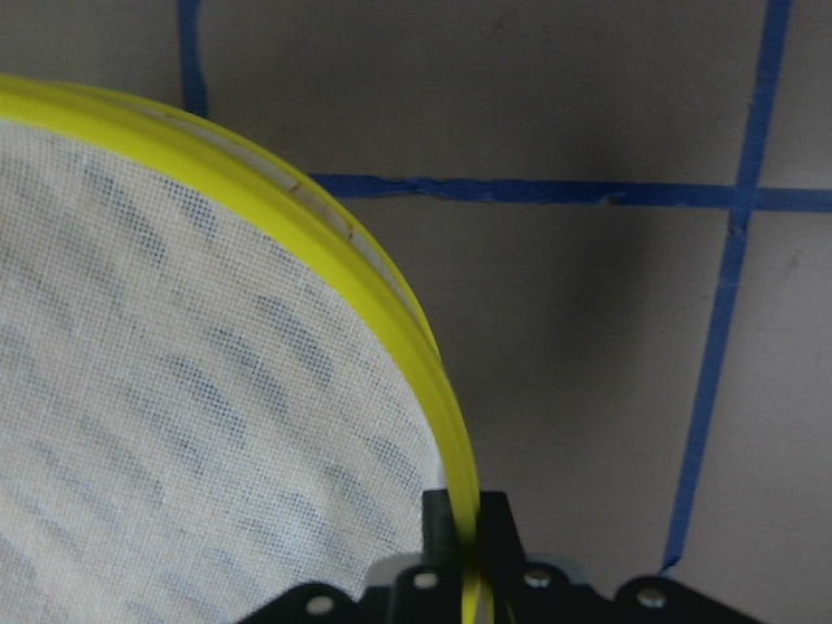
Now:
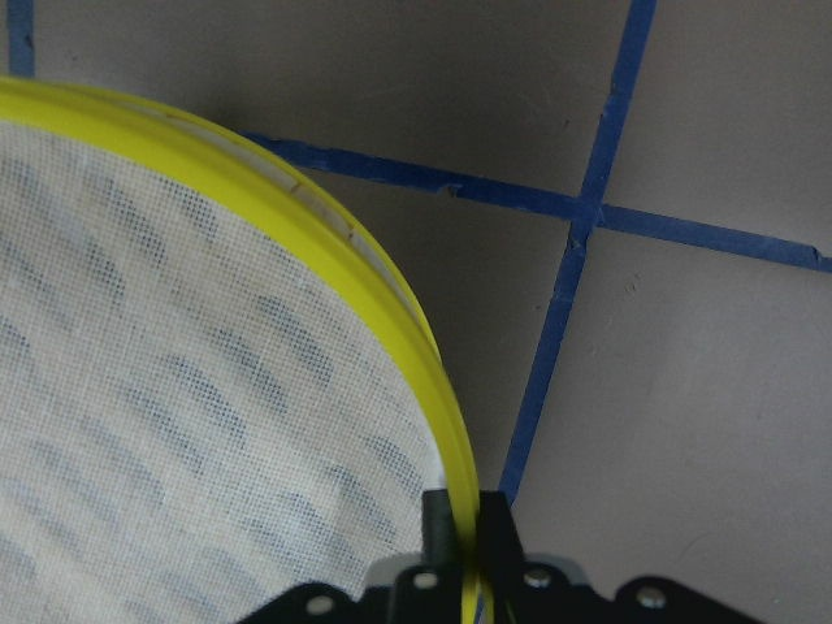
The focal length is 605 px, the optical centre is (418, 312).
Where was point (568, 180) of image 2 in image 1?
[723, 171]
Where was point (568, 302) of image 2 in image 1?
[734, 287]
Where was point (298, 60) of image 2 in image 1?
[456, 101]
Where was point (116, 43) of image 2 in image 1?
[284, 114]
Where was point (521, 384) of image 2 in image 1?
[695, 372]
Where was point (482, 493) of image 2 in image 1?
on the gripper
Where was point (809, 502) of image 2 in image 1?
out of view
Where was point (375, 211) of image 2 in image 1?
[540, 230]
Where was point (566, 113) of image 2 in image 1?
[715, 108]
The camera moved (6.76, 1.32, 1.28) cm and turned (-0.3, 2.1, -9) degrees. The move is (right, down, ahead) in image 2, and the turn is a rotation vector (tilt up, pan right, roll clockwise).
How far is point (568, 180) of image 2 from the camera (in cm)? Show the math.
Match in image 1: (723, 171)
Lens distortion: small
With the camera's turn undone = (723, 171) rotated by (0.3, -2.1, 9) degrees = (714, 217)
Parallax in x = 714 - 568 = 146 px
Pixels from centre = 714 - 418 = 296 px
Depth = (focal length * move right - pixels from centre * move ahead) / parallax = (605 * 6.76 - 296 * 1.28) / 146 = (4089.8 - 378.88) / 146 = 3710.92 / 146 = 25.4 cm
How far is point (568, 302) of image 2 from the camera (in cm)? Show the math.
Match in image 1: (734, 287)
Lens distortion: small
With the camera's turn undone = (734, 287) rotated by (0.3, -2.1, 9) degrees = (707, 331)
Parallax in x = 707 - 568 = 139 px
Pixels from centre = 707 - 418 = 289 px
Depth = (focal length * move right - pixels from centre * move ahead) / parallax = (605 * 6.76 - 289 * 1.28) / 139 = (4089.8 - 369.92) / 139 = 3719.88 / 139 = 26.8 cm
